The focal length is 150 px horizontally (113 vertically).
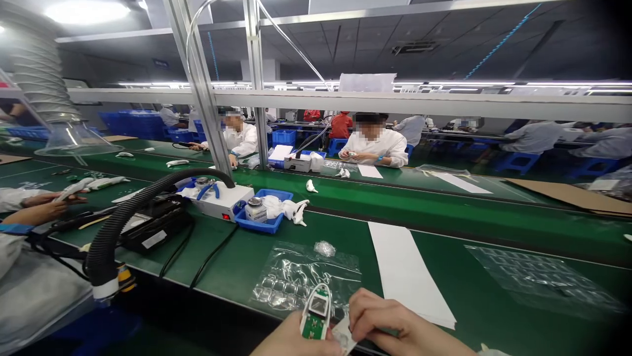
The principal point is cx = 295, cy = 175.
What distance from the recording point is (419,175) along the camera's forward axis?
1031 millimetres

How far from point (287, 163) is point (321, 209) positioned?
0.46m

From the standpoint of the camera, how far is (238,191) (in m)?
0.54

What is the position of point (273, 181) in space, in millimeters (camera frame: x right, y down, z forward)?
(-143, 51, 1023)

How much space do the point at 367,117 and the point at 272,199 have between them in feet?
2.95

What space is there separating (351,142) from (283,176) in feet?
2.41

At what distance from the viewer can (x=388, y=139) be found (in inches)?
42.16

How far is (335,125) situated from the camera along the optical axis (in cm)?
324.0

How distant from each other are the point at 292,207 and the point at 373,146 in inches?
37.53

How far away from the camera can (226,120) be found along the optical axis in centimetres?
132.8

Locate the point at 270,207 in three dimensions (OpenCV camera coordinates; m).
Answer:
(-0.089, 0.157, 0.567)

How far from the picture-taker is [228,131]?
1.39m

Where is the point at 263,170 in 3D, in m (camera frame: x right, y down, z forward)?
(-0.199, -0.044, 0.976)

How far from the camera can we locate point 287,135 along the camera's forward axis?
3289mm

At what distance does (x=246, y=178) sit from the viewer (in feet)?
5.11

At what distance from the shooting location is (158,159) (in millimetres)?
1185
